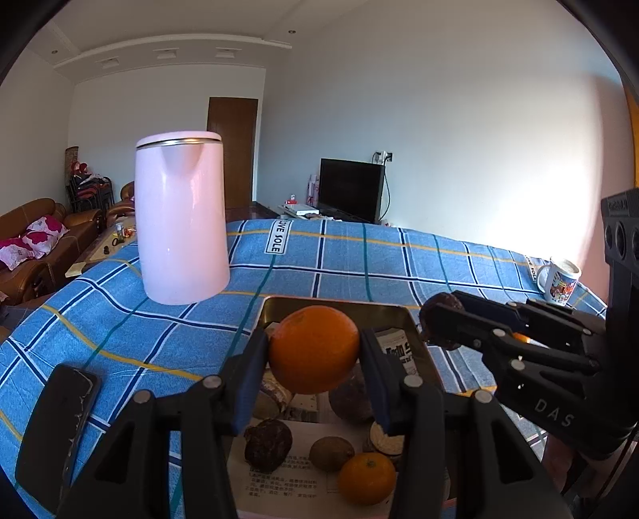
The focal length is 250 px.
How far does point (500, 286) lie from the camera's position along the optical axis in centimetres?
39.8

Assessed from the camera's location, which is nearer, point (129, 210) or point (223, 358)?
point (223, 358)

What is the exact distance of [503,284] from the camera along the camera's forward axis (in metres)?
0.40

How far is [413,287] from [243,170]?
4350 mm

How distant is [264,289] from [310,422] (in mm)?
211

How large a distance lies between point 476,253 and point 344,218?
153.3 centimetres

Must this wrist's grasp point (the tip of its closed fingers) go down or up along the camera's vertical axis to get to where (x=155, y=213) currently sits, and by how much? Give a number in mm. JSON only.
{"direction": "up", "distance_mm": 105}

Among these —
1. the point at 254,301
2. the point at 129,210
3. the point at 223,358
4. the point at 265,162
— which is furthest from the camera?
the point at 265,162

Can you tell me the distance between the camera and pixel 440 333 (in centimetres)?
12.2

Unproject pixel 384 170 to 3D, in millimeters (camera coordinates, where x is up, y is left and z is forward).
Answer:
(706, -497, 1524)

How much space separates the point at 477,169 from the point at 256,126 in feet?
12.83

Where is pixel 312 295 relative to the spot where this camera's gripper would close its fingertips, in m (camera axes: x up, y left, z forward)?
(0.004, 0.000, 0.202)

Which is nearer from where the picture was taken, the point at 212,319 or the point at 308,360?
the point at 308,360

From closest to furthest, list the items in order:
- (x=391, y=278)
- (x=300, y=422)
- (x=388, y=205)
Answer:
(x=300, y=422), (x=391, y=278), (x=388, y=205)

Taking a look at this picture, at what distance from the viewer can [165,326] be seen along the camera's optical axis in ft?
0.78

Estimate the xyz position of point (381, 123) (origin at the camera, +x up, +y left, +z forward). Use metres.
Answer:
(1.168, -0.535, 1.593)

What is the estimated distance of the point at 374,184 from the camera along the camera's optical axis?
5.169 feet

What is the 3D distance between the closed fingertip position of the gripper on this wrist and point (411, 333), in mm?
137

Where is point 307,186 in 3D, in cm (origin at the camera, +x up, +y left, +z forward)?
(92.3, 5.2, 249.1)

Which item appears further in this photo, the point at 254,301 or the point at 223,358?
the point at 254,301

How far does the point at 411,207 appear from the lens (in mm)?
1548

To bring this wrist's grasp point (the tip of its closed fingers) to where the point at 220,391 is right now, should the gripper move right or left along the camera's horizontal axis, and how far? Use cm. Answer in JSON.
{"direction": "left", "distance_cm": 3.0}

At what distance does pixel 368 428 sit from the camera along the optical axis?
0.520ft

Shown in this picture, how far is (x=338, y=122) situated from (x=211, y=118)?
2608 mm

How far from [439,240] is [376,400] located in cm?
46.1

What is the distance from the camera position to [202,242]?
0.28 metres

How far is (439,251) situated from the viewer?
17.23 inches
